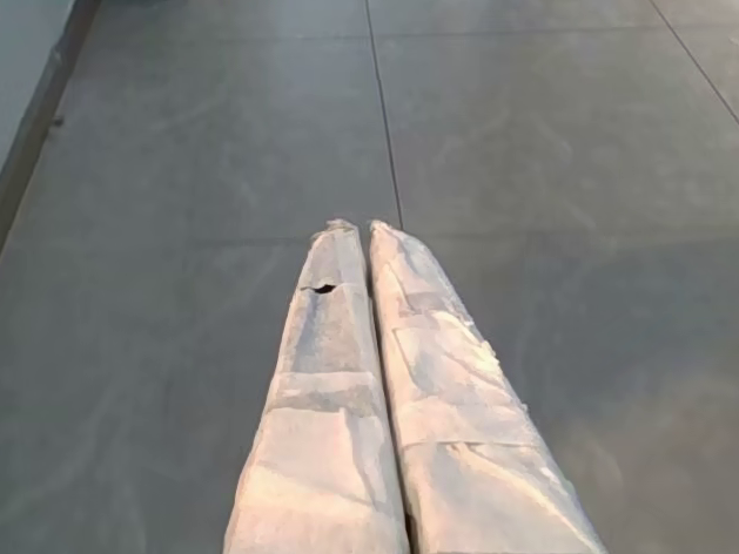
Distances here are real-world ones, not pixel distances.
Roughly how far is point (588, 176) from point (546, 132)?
126 millimetres

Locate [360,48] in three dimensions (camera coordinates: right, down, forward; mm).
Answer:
(-20, -443, 1503)

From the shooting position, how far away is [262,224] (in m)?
1.122

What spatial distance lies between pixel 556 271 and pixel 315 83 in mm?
594

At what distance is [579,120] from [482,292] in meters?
0.468

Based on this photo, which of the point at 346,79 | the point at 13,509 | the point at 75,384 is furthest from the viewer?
the point at 346,79

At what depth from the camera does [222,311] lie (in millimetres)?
999

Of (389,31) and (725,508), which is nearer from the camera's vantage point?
(725,508)

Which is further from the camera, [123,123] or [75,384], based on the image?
[123,123]

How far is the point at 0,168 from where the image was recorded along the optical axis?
109.4 cm

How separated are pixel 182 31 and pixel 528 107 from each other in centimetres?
70.7

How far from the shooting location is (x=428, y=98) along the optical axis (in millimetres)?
1382

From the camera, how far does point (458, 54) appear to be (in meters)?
1.495

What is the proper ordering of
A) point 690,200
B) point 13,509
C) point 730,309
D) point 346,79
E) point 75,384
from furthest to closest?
point 346,79 → point 690,200 → point 730,309 → point 75,384 → point 13,509

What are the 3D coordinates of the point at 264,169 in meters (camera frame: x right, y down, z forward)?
(-0.168, -0.171, 1.221)

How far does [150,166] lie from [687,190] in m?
0.834

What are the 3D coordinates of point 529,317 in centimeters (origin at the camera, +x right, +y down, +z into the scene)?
(20.4, 5.3, 101.2)

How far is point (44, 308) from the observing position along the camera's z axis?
0.990m

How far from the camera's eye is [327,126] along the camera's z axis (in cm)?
130.7

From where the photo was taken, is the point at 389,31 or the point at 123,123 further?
the point at 389,31

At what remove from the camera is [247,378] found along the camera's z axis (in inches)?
36.27

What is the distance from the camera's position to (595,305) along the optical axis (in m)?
1.034

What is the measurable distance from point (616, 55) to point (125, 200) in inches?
37.73
